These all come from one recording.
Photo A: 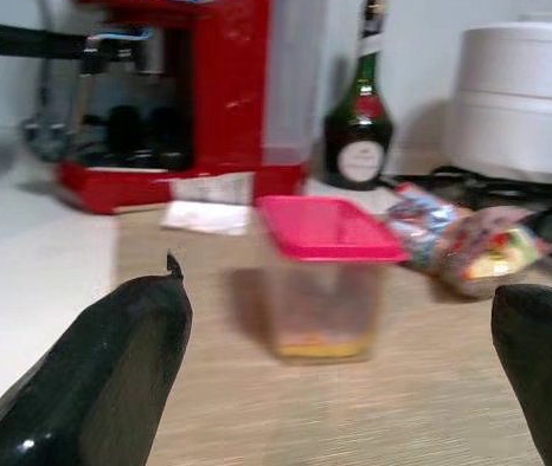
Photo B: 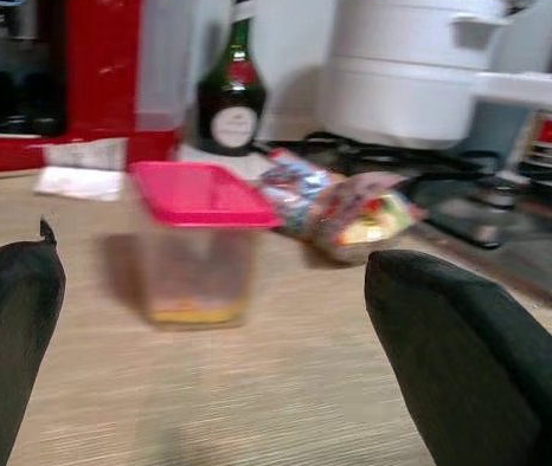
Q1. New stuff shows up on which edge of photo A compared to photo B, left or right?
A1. left

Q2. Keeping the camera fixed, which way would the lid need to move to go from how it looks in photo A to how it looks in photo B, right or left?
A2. left

